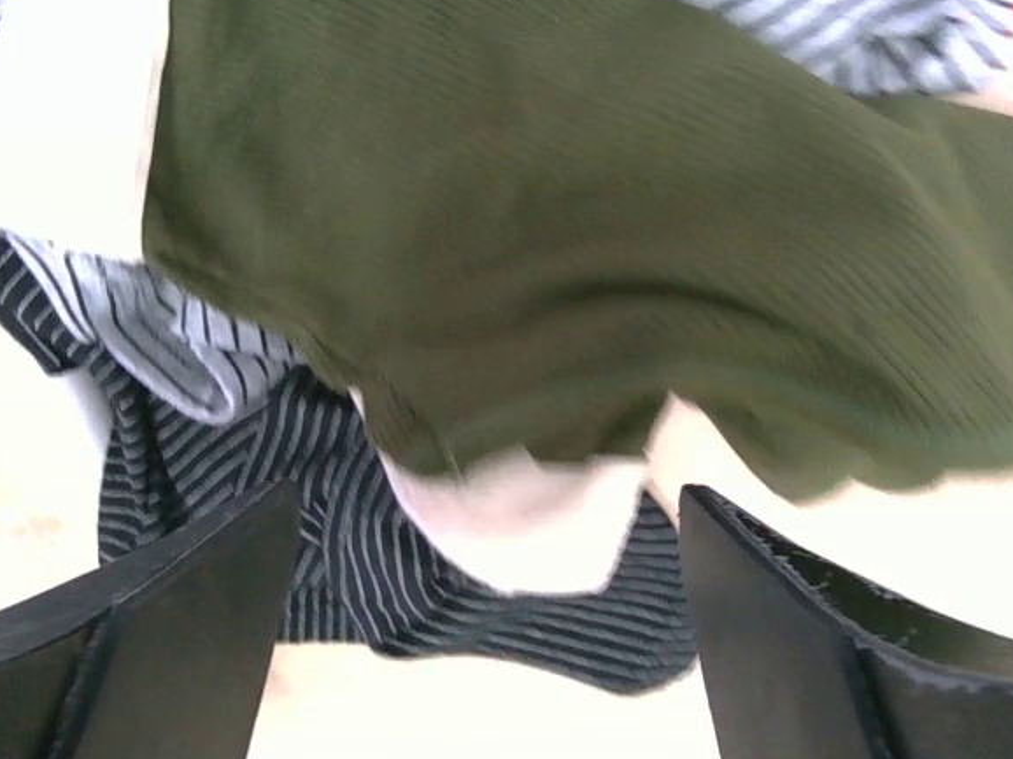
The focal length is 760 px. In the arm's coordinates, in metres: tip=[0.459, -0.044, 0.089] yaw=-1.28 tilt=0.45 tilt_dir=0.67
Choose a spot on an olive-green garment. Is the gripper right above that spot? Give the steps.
Olive-green garment: at (558, 212)
Going straight down, the gripper lands at: (488, 489)
Error right in the picture ~ 0.011 m
Error up in the picture ~ 0.054 m
Picture right, in the arm's axes = (cos(yaw), sin(yaw)) = (cos(-1.28), sin(-1.28)) = (0.287, -0.958)
Picture up, in the arm's axes = (-sin(yaw), cos(yaw)) = (0.958, 0.287)
Move = error right * picture right + error up * picture up = 0.011 * (0.287, -0.958) + 0.054 * (0.958, 0.287) = (0.055, 0.005) m
Goal = tip + move = (0.459, -0.044) + (0.055, 0.005) = (0.514, -0.039) m
Distance to move = sqrt(0.055**2 + 0.005**2) = 0.055 m
Lined up (within 0.02 m)? 0.055 >= 0.02, so no
